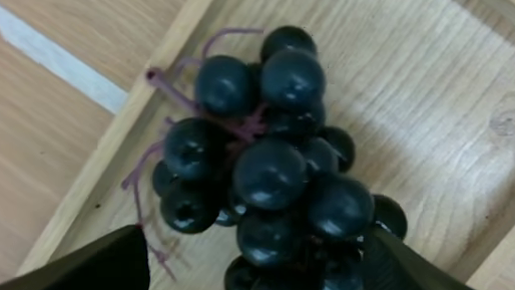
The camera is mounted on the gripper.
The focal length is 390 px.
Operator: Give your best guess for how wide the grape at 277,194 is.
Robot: About 2.1 cm
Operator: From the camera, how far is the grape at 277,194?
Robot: About 11.1 cm
